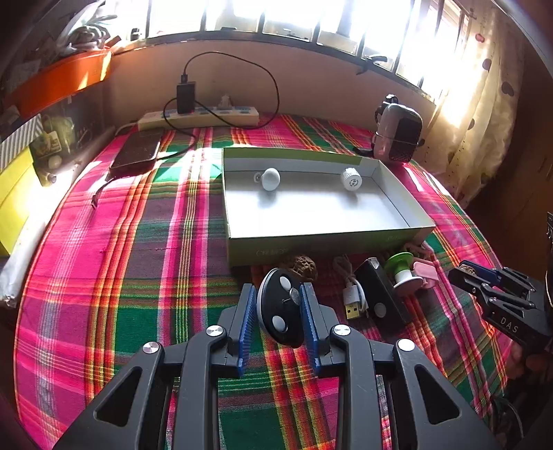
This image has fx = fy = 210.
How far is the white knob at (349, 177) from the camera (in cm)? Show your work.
Physical size: about 3.3 cm
Opposite edges: (345, 168), (356, 190)
Size in the image = sqrt((356 - 345)^2 + (190 - 168)^2) = 25 px
Depth = focal length * physical size / size in the image = 210 * 3.3 / 25 = 27.7 cm
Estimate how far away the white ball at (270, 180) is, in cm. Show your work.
Physical size: about 2.6 cm
Opposite edges: (270, 168), (270, 191)
Size in the image = 191 - 168 = 23 px
Depth = focal length * physical size / size in the image = 210 * 2.6 / 23 = 23.7 cm
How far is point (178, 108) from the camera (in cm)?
34.6
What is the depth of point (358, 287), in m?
0.159
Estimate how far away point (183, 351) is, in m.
0.069
